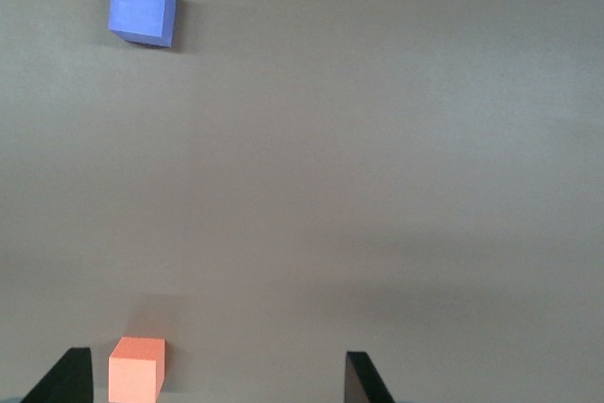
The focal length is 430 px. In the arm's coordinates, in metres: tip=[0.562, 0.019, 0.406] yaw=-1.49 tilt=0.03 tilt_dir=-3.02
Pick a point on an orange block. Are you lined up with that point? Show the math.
Orange block: pixel (137, 371)
Where the gripper would land: (239, 202)
Offset right in the picture ~ -0.133 m
Offset up in the picture ~ -0.207 m
Picture right, in the arm's axes = (cos(yaw), sin(yaw)) = (cos(-1.49), sin(-1.49)) = (0.081, -0.997)
Picture up, in the arm's axes = (-sin(yaw), cos(yaw)) = (0.997, 0.081)
Move = offset right * picture right + offset up * picture up = -0.133 * (0.081, -0.997) + (-0.207) * (0.997, 0.081) = (-0.217, 0.116) m
New position = tip + move = (0.562, 0.019) + (-0.217, 0.116) = (0.345, 0.135) m
Distance to move = sqrt((-0.217)**2 + 0.116**2) = 0.246 m
Lined up (within 0.02 m)? 0.246 >= 0.02, so no
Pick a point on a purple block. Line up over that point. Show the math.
Purple block: pixel (141, 9)
Where the gripper would land: (239, 202)
Offset right in the picture ~ -0.102 m
Offset up in the picture ~ 0.226 m
Picture right, in the arm's axes = (cos(yaw), sin(yaw)) = (cos(-1.49), sin(-1.49)) = (0.081, -0.997)
Picture up, in the arm's axes = (-sin(yaw), cos(yaw)) = (0.997, 0.081)
Move = offset right * picture right + offset up * picture up = -0.102 * (0.081, -0.997) + 0.226 * (0.997, 0.081) = (0.217, 0.120) m
New position = tip + move = (0.562, 0.019) + (0.217, 0.120) = (0.779, 0.139) m
Distance to move = sqrt(0.217**2 + 0.120**2) = 0.248 m
Lined up to begin with (within 0.02 m)? 0.248 >= 0.02, so no
